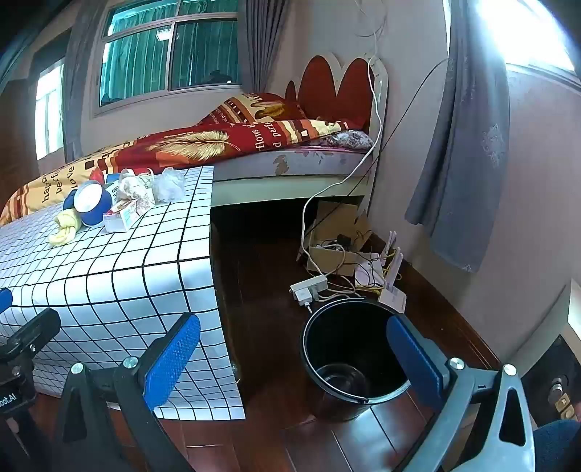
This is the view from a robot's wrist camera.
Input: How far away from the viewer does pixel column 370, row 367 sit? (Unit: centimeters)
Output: It's 51 cm away.
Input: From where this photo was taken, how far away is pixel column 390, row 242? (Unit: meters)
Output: Close to 0.92 m.
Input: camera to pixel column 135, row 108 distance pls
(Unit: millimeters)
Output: Maybe 1409 mm.
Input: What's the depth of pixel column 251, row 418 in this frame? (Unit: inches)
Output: 17 in or so.
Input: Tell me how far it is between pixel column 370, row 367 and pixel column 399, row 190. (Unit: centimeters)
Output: Straight line: 73 cm.
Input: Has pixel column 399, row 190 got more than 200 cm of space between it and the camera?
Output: no
